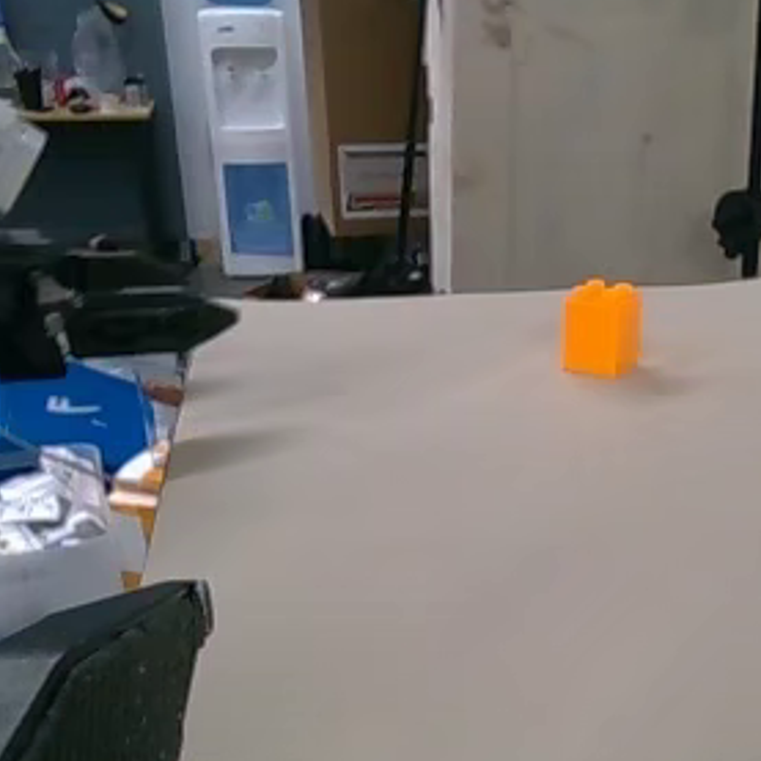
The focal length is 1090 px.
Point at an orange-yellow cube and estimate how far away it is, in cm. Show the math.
Position in the image: (600, 336)
Edges: (601, 281), (601, 375)
Apparent span = 375 - 281 = 94 px
True span ~ 4.7 cm
Distance = focal length * true span / apparent span = 1090 * 4.7 / 94 = 54.5 cm
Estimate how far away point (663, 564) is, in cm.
37.5
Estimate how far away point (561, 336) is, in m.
0.619
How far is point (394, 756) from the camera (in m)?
0.280
